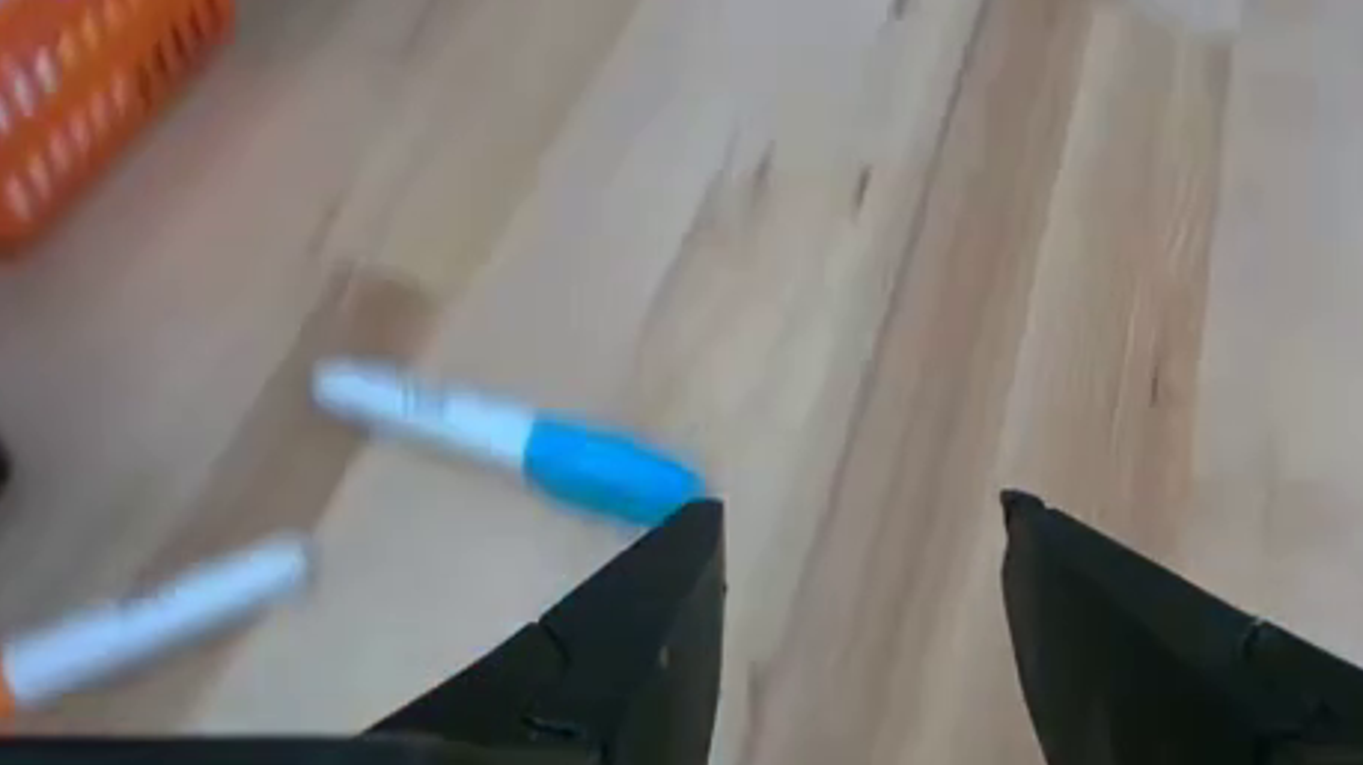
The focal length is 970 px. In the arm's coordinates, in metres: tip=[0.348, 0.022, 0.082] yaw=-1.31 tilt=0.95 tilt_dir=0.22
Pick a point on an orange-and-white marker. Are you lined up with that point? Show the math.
Orange-and-white marker: pixel (93, 641)
Spot straight below the gripper: (813, 749)
Error right in the image: about -0.138 m
Error up in the image: about 0.016 m
Image right, in the arm's axes = (cos(yaw), sin(yaw)) = (cos(-1.31), sin(-1.31)) = (0.258, -0.966)
Image up, in the arm's axes = (-sin(yaw), cos(yaw)) = (0.966, 0.258)
Move = error right * image right + error up * image up = -0.138 * (0.258, -0.966) + 0.016 * (0.966, 0.258) = (-0.020, 0.137) m
Target = tip + move = (0.348, 0.022) + (-0.020, 0.137) = (0.328, 0.159) m
Distance to move = sqrt((-0.020)^2 + 0.137^2) = 0.138 m
Lined up (within 0.02 m)? 0.138 >= 0.02, so no
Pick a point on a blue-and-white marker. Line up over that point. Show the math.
Blue-and-white marker: pixel (516, 445)
Spot straight below the gripper: (813, 749)
Error right in the image: about -0.063 m
Error up in the image: about 0.058 m
Image right, in the arm's axes = (cos(yaw), sin(yaw)) = (cos(-1.31), sin(-1.31)) = (0.258, -0.966)
Image up, in the arm's axes = (-sin(yaw), cos(yaw)) = (0.966, 0.258)
Move = error right * image right + error up * image up = -0.063 * (0.258, -0.966) + 0.058 * (0.966, 0.258) = (0.040, 0.076) m
Target = tip + move = (0.348, 0.022) + (0.040, 0.076) = (0.388, 0.098) m
Distance to move = sqrt(0.040^2 + 0.076^2) = 0.086 m
Lined up to begin with (within 0.02 m)? 0.086 >= 0.02, so no
